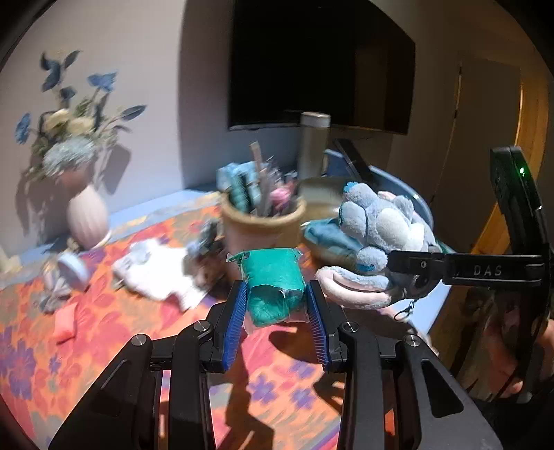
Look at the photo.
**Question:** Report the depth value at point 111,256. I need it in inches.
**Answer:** Approximately 11.7 in

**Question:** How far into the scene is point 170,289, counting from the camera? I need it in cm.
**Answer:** Approximately 25.6 cm

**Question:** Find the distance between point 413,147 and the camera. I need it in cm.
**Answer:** Approximately 127.9 cm

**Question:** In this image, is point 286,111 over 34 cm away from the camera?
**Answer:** Yep

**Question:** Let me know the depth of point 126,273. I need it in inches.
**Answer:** Approximately 9.6 in

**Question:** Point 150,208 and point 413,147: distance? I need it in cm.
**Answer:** Approximately 170.0 cm

